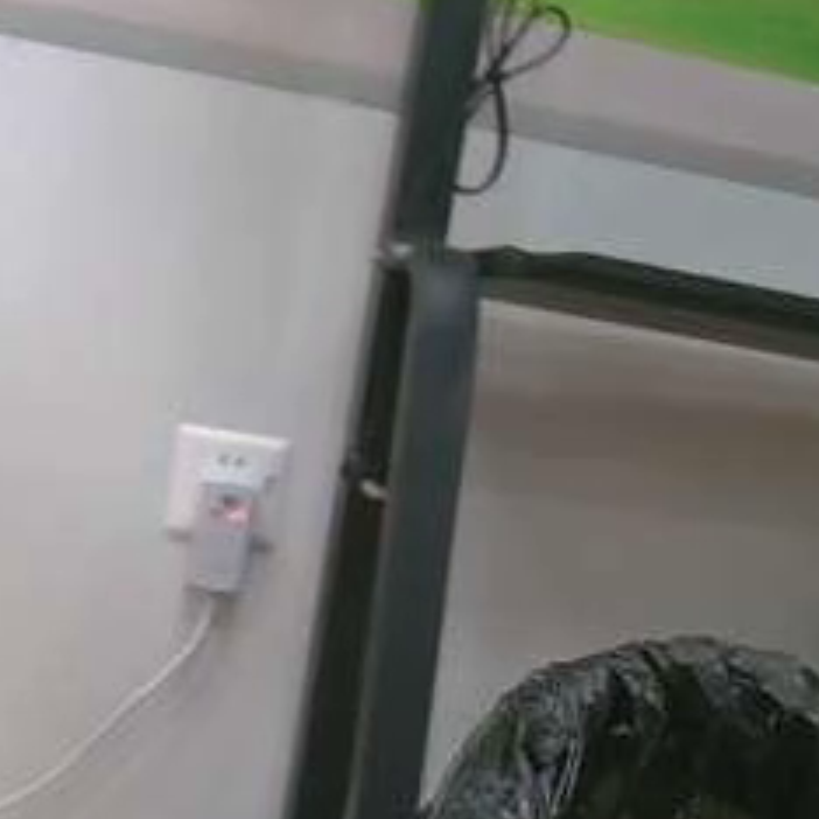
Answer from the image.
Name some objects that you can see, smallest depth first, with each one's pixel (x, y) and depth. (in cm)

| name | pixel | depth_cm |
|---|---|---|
| white power adapter | [222, 526] | 105.0 |
| white wall socket | [201, 456] | 106.3 |

